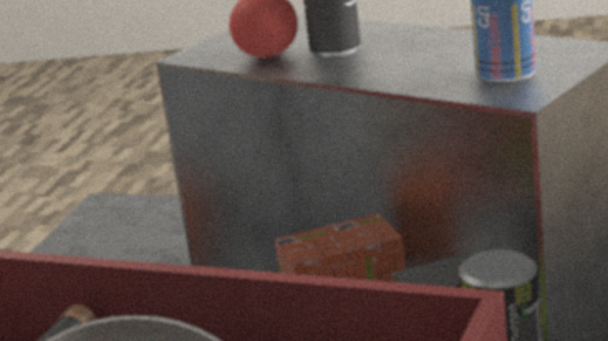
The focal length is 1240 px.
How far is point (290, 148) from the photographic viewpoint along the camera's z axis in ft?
4.87

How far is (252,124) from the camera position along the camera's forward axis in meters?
1.43

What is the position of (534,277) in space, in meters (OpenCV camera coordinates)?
(0.217, 0.101, 1.185)

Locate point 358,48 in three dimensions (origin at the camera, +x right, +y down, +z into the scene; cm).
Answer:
(5.5, -12.3, 125.5)

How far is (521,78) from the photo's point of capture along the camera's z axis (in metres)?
1.10

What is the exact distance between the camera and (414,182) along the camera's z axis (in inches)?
54.54

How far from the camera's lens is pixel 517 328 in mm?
1188

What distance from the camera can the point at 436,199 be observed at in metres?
1.38

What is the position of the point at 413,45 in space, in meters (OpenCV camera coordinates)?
(0.109, -0.125, 1.243)

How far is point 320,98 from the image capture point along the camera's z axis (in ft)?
4.67

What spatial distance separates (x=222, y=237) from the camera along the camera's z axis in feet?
4.66

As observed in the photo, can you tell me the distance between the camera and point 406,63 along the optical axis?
1193 mm
